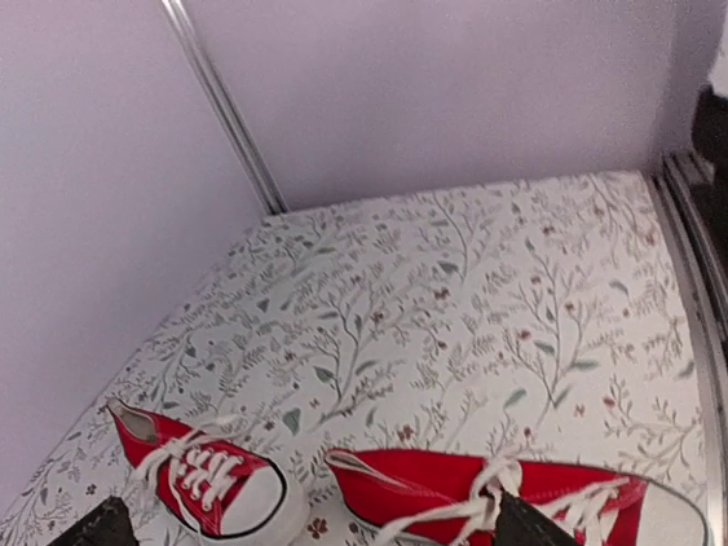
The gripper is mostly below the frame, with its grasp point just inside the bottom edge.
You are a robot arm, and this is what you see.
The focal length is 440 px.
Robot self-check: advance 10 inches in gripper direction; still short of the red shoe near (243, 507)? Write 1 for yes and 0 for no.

0

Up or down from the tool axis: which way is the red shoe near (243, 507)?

down

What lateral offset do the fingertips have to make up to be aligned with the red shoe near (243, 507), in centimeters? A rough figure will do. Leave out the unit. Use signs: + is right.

-5

